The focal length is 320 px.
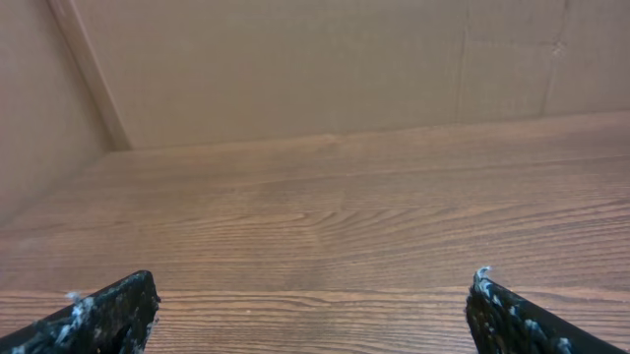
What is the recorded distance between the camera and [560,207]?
35.4cm

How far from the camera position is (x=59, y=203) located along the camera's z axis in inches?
20.89

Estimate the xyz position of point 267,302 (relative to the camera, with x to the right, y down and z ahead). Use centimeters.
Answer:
(-4.6, 11.7, 30.0)

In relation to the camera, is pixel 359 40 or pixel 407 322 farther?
pixel 359 40

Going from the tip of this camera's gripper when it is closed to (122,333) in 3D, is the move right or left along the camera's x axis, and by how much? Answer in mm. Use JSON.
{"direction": "left", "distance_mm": 49}

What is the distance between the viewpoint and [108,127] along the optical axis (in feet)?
2.233

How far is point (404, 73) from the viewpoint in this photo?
55.8cm

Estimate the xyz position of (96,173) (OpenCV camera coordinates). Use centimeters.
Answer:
(-42.4, -0.7, 61.4)

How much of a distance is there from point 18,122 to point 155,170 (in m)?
0.225

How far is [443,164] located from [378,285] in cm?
24.6

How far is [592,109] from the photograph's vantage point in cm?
55.3

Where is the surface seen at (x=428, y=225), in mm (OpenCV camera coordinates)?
(127, 54, 360)

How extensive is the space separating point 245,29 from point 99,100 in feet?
1.159

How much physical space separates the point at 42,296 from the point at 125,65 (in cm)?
43.6

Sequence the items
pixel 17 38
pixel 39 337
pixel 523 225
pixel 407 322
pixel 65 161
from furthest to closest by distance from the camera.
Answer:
pixel 65 161
pixel 17 38
pixel 523 225
pixel 407 322
pixel 39 337

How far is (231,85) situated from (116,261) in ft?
1.187

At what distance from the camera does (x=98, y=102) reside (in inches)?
25.74

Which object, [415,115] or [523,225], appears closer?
[523,225]

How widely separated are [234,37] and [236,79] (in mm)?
72

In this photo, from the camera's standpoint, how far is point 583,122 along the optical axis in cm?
52.3

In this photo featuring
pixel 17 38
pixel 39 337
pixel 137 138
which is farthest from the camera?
pixel 137 138

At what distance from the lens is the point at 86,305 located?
6.9cm

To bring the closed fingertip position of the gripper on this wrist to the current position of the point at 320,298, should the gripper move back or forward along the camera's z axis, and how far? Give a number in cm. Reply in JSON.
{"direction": "forward", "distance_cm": 20.0}

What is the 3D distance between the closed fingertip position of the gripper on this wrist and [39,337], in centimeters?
6.2

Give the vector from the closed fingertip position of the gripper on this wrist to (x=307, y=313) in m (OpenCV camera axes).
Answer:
(-0.007, 0.087, 0.188)

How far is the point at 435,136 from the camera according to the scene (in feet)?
1.823
